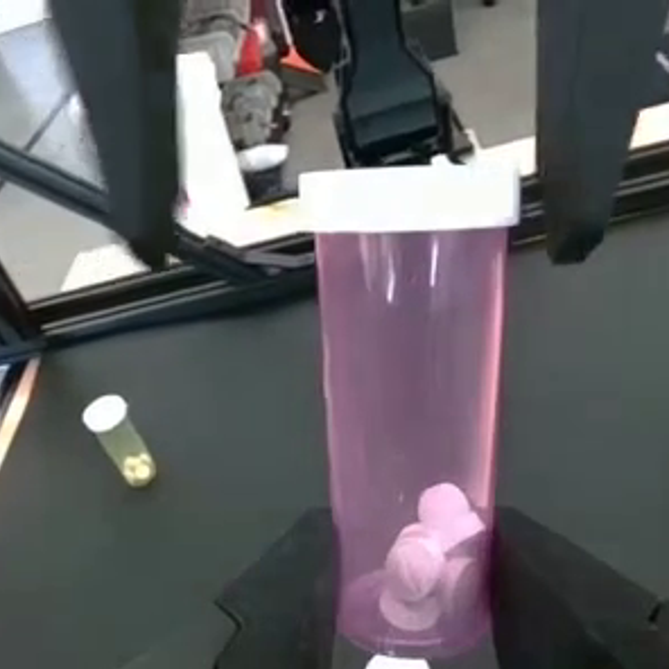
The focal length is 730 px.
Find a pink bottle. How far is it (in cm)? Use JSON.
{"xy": [410, 224], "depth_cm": 8.5}
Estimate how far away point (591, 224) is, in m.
0.09
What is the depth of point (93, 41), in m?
0.09
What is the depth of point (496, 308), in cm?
9.3
